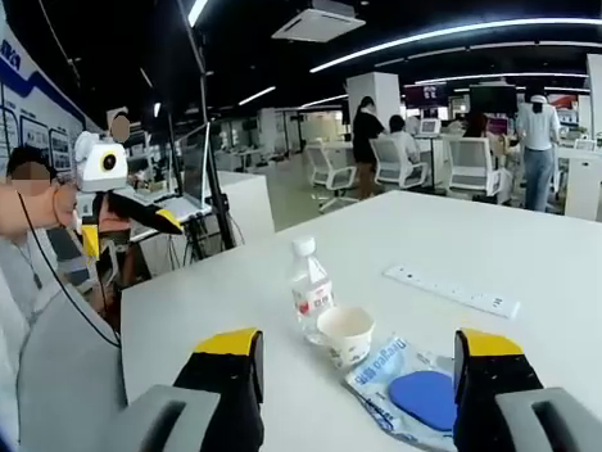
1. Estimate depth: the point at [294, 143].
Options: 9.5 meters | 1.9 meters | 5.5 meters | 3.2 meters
5.5 meters
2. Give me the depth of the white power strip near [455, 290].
0.5 meters.
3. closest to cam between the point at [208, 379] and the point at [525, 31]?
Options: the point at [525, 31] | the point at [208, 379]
the point at [208, 379]
